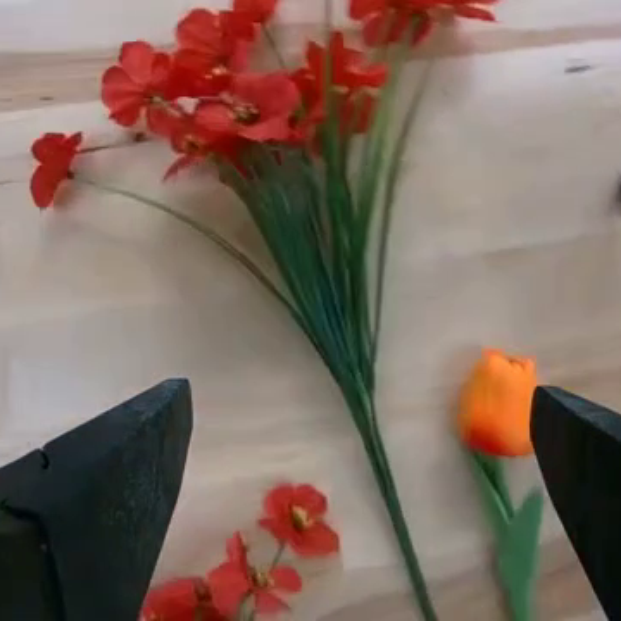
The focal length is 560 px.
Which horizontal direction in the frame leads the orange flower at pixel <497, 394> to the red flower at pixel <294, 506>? Left
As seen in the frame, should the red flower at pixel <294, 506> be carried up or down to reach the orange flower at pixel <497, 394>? Up
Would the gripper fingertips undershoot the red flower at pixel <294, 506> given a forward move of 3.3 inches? Yes
